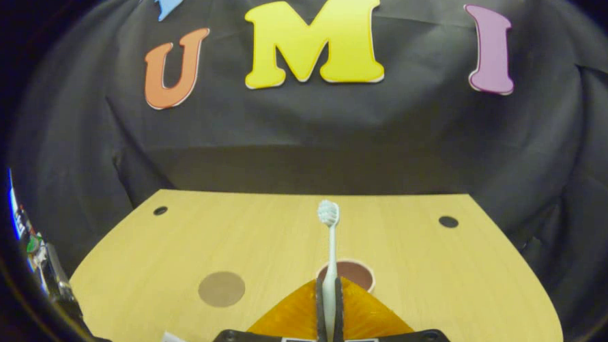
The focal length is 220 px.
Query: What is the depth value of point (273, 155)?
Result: 0.606 metres.
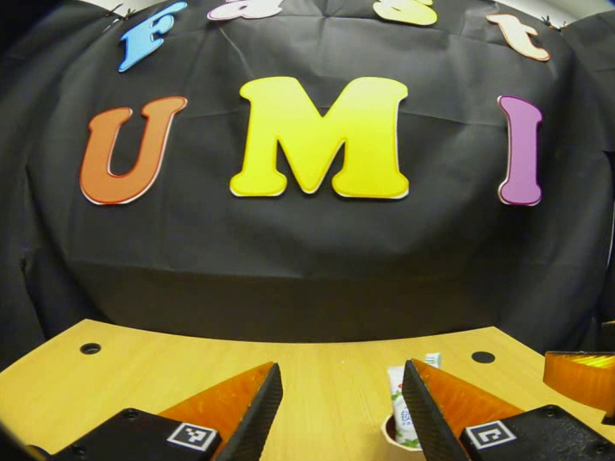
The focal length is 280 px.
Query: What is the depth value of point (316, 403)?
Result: 0.374 metres.
